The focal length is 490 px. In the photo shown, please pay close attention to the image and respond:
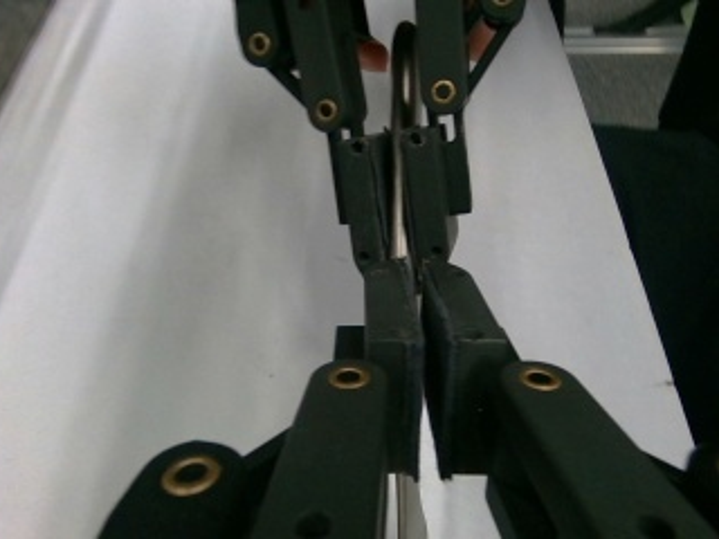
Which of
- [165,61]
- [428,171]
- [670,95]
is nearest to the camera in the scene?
[428,171]

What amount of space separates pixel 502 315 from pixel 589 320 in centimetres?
3.0

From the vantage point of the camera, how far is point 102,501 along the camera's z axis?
0.480ft

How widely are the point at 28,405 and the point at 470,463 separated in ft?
0.499

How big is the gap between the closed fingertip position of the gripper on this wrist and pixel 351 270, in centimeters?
6.9

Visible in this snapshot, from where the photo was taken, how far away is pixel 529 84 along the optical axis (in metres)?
0.221

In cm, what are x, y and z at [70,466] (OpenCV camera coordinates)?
(-8.9, 6.1, 15.2)

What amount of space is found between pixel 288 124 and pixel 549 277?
127 mm

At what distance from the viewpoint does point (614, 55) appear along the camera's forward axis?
3.573ft

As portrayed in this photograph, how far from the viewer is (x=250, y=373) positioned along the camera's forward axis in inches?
6.42

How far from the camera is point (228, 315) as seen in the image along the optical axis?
0.569 feet

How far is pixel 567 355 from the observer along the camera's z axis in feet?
0.527

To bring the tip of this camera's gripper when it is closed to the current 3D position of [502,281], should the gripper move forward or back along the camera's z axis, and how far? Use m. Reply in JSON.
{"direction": "forward", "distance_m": 0.061}

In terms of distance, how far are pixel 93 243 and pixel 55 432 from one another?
0.071 metres

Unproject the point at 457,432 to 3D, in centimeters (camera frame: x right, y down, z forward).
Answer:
(1.5, 2.5, 7.6)

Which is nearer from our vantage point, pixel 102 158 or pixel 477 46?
pixel 477 46

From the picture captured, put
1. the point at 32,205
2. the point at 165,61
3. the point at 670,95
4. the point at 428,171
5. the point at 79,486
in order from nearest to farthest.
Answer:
the point at 428,171 → the point at 79,486 → the point at 32,205 → the point at 165,61 → the point at 670,95

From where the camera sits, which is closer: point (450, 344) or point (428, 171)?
point (450, 344)

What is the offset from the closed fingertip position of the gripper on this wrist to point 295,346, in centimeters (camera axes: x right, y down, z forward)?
(-3.4, 1.9, 5.4)

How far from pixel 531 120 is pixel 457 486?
0.501ft

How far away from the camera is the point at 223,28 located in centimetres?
25.0

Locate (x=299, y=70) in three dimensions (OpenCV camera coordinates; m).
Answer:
(-0.014, -0.046, 0.112)

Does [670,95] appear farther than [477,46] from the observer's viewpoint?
Yes

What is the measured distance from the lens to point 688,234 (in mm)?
279

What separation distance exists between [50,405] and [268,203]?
0.336 ft

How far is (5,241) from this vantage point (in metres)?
0.193

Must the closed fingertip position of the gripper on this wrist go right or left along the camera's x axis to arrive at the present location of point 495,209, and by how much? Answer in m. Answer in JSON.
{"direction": "right", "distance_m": 0.041}
